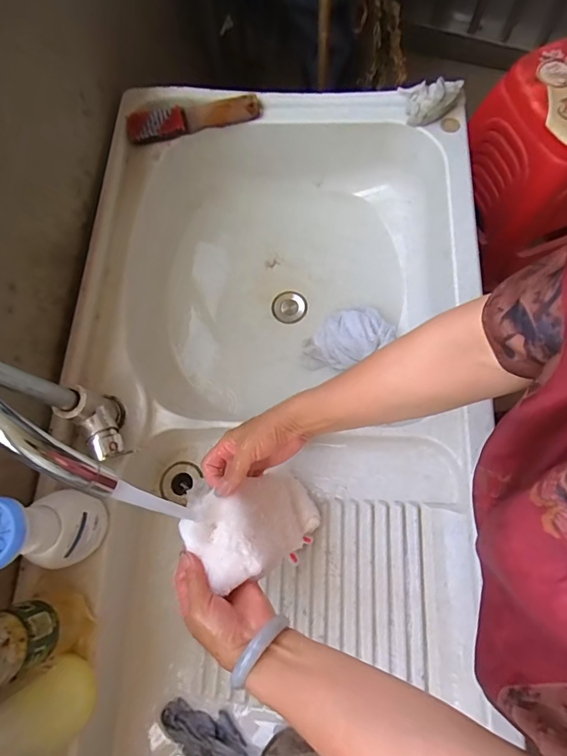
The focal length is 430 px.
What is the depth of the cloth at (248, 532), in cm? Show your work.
Opposite edges: (186, 551), (307, 492)
True size across the line of sight ~ 16.3 cm
Apparent size = sqrt((307 - 186)**2 + (551 - 492)**2) = 135 px
Depth = focal length * true size / apparent size = 430 * 16.3 / 135 = 51.9 cm
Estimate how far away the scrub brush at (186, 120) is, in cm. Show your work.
Opposite edges: (126, 129), (261, 101)
True size across the line of sight ~ 22.8 cm
Apparent size = sqrt((261 - 126)**2 + (129 - 101)**2) = 138 px
Depth = focal length * true size / apparent size = 430 * 22.8 / 138 = 71.0 cm
